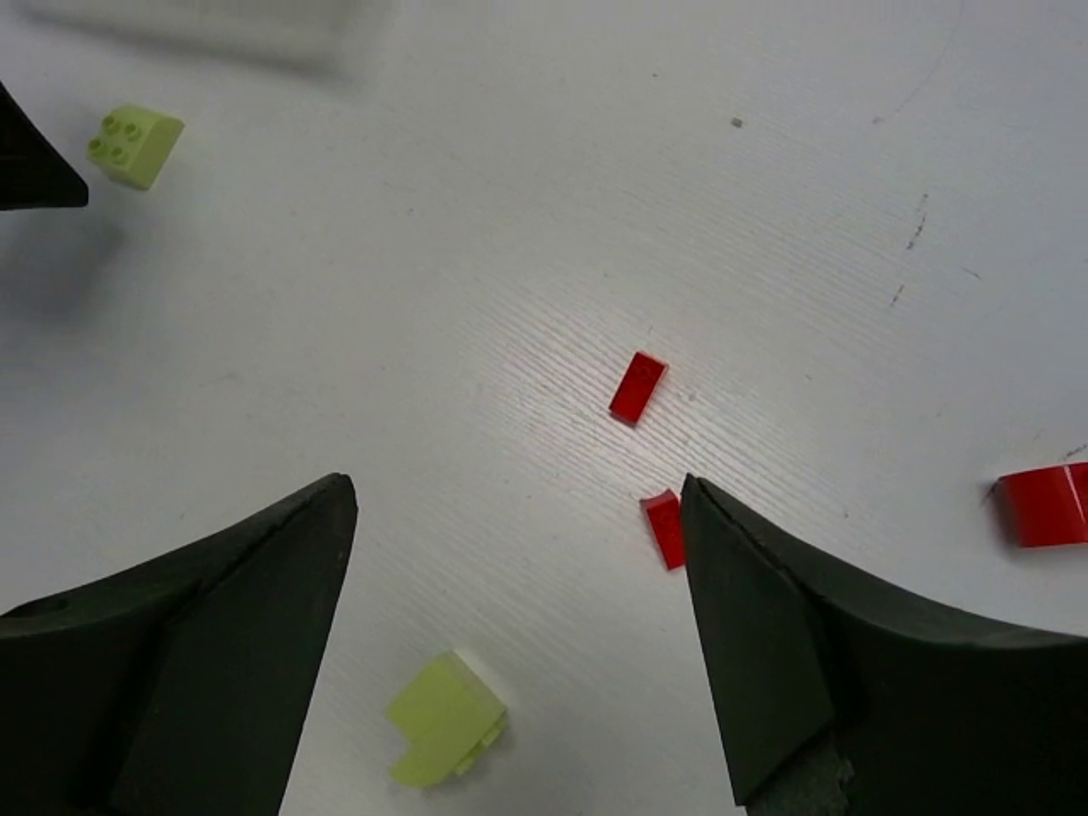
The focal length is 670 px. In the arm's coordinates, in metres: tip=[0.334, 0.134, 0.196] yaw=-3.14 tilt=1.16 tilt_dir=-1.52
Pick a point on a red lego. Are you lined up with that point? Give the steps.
Red lego: pixel (643, 374)
Where the gripper would land, going straight down: (573, 551)
Error right in the image ≈ 0.035 m
Error up in the image ≈ 0.083 m
Image right, in the arm's axes = (cos(yaw), sin(yaw)) = (cos(-3.14), sin(-3.14)) = (-1.000, -0.002)
Image up, in the arm's axes = (-sin(yaw), cos(yaw)) = (0.002, -1.000)
Move = error right × image right + error up × image up = 0.035 × (-1.000, -0.002) + 0.083 × (0.002, -1.000) = (-0.035, -0.083) m
Target = tip + move = (0.334, 0.134) + (-0.035, -0.083) = (0.299, 0.051) m
Length of the move = √((-0.035)² + (-0.083)²) = 0.090 m
Lined up (within 0.02 m)? 0.090 ≥ 0.02, so no
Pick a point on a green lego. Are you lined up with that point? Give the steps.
Green lego: pixel (130, 148)
Where the gripper would land, going straight down: (573, 551)
Error right in the image ≈ -0.258 m
Error up in the image ≈ 0.229 m
Image right, in the arm's axes = (cos(yaw), sin(yaw)) = (cos(-3.14), sin(-3.14)) = (-1.000, -0.002)
Image up, in the arm's axes = (-sin(yaw), cos(yaw)) = (0.002, -1.000)
Move = error right × image right + error up × image up = -0.258 × (-1.000, -0.002) + 0.229 × (0.002, -1.000) = (0.258, -0.228) m
Target = tip + move = (0.334, 0.134) + (0.258, -0.228) = (0.592, -0.094) m
Length of the move = √(0.258² + (-0.228)²) = 0.344 m
Lined up (within 0.02 m)? 0.344 ≥ 0.02, so no
